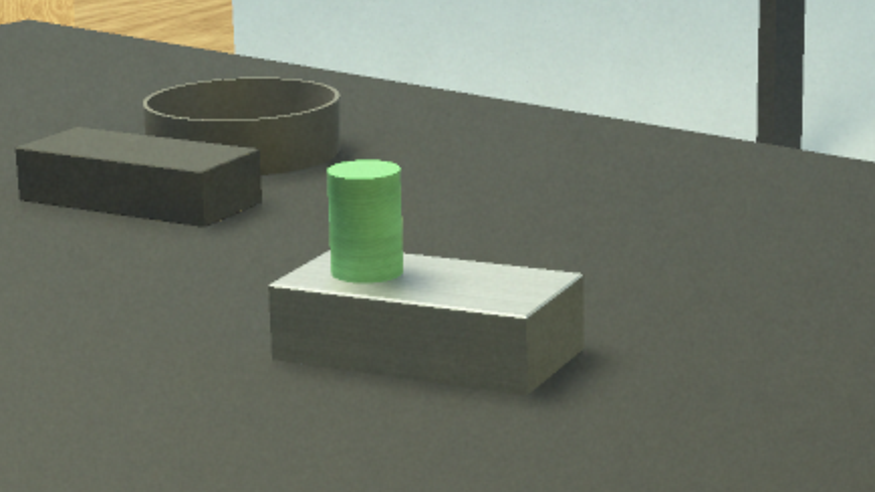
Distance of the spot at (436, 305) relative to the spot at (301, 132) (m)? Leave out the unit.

0.203

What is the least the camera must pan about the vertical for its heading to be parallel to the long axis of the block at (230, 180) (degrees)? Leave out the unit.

60

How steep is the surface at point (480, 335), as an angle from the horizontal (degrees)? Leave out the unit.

90

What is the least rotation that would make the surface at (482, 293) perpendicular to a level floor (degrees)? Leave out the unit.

90

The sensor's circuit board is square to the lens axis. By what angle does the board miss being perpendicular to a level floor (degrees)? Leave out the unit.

17

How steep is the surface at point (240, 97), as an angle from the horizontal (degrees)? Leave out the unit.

89

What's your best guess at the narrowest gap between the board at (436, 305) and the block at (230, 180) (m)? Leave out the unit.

0.094

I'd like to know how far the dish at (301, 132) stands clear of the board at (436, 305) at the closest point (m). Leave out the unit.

0.145

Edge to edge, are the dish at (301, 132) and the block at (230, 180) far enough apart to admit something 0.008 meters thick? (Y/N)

Y

